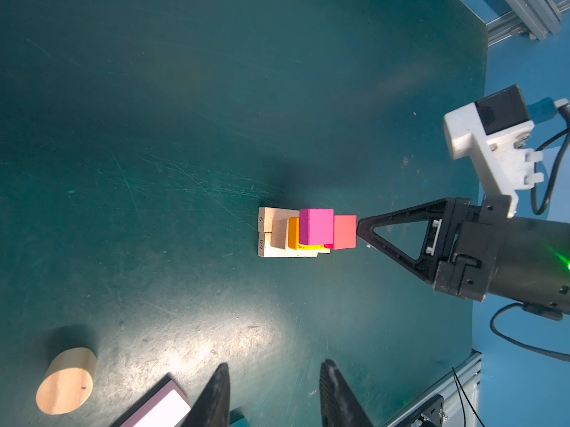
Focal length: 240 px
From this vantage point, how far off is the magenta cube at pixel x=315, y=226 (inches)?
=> Depth: 8.3 inches.
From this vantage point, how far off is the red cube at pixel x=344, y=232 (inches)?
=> Depth: 9.1 inches.
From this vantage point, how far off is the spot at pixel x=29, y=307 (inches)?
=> Depth: 6.2 inches.
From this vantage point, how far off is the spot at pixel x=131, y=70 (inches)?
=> Depth: 7.7 inches.
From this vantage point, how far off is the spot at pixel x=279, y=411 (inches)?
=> Depth: 10.9 inches.
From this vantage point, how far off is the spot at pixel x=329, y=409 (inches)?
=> Depth: 2.7 inches.
